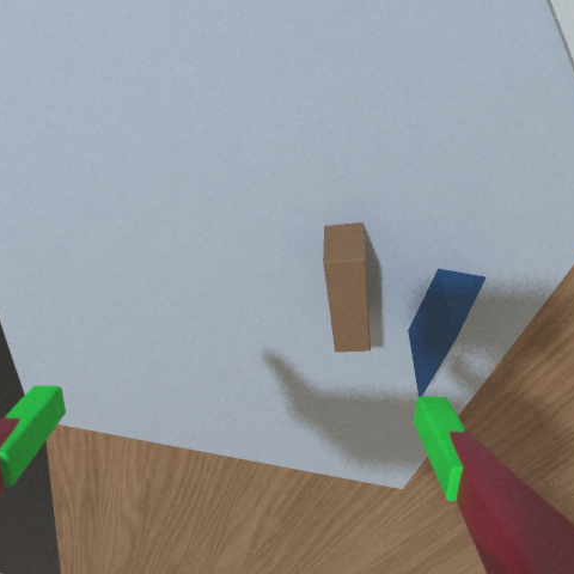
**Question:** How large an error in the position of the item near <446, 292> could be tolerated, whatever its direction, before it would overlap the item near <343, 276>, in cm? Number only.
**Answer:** 2.6

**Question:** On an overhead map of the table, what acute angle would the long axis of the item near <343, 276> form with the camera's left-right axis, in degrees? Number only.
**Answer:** 81

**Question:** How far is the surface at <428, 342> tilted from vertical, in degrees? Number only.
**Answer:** 0

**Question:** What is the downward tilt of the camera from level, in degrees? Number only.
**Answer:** 49

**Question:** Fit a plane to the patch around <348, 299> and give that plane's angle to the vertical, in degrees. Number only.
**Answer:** 90

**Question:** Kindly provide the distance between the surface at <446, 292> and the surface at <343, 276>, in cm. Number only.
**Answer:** 5.4

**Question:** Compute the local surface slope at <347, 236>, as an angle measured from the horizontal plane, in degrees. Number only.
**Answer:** 90

